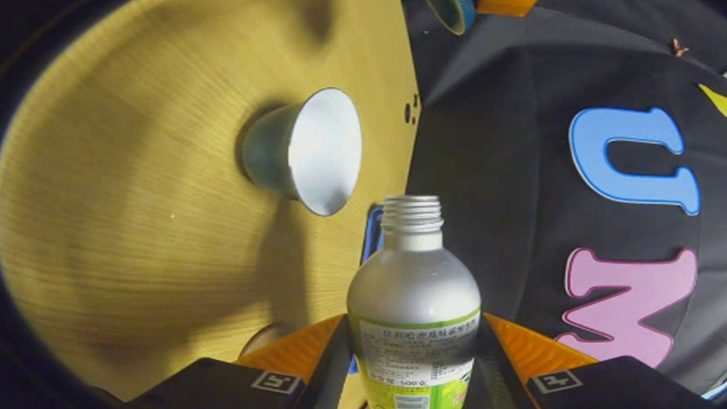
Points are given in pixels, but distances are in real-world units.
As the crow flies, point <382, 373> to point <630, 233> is 20 in.
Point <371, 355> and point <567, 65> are 29 in apart.
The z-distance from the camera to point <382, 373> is 4 in.
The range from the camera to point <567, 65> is 16 in.
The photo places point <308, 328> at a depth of 5 in.
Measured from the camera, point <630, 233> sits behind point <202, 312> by 7 in.
